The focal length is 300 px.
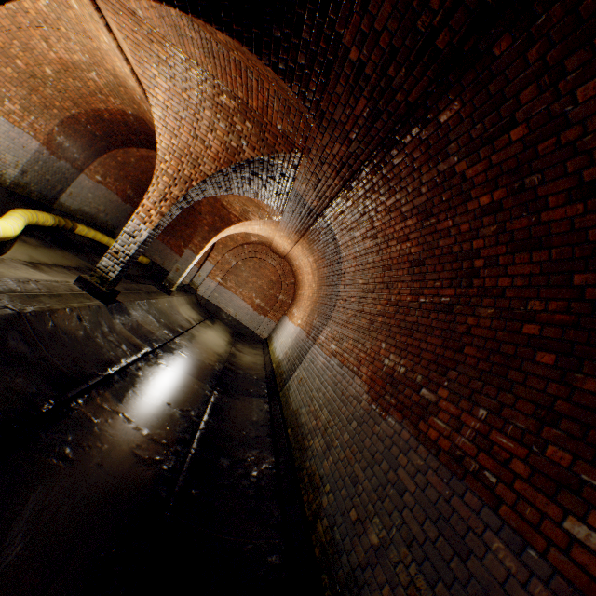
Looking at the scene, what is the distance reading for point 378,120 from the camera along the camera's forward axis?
3137 mm

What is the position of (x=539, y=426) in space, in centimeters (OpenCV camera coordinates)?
(156, 83, 193)

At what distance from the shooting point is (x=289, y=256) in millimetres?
14594

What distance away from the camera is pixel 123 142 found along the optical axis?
10.8 metres

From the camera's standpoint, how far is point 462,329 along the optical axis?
296 cm

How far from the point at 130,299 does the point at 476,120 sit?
7.88 metres

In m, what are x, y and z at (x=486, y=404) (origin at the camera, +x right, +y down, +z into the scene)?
(1.49, 0.84, 2.35)

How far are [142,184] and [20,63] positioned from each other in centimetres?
767

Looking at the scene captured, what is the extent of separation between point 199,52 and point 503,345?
5356 millimetres

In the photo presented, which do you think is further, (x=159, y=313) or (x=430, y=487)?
(x=159, y=313)

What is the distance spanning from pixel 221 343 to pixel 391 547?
406 inches

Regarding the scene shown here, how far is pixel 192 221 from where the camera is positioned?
54.0ft

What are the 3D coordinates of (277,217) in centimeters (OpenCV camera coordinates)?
(-68, -262, 971)

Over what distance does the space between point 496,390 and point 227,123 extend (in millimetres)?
5584

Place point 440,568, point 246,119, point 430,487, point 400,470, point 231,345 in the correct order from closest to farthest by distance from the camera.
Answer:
point 440,568 < point 430,487 < point 400,470 < point 246,119 < point 231,345

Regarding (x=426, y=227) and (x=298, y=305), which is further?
(x=298, y=305)

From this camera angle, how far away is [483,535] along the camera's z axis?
1864 mm

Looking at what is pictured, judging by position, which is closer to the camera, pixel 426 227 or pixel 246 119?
pixel 426 227

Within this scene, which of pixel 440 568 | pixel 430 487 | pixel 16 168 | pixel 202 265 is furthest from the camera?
pixel 202 265

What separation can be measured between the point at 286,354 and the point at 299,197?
17.2 ft

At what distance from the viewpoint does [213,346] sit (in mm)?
10695

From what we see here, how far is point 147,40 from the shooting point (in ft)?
15.7

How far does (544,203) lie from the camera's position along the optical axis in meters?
2.17
